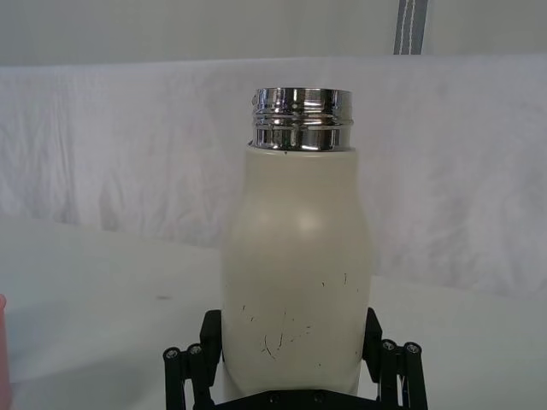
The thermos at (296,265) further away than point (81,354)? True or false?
false
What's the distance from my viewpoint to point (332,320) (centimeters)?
13.5 centimeters
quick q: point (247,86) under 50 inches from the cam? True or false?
true
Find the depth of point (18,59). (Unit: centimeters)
100.7 centimeters
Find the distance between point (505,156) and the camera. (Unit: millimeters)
458 millimeters
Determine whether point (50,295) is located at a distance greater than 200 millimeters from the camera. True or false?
true
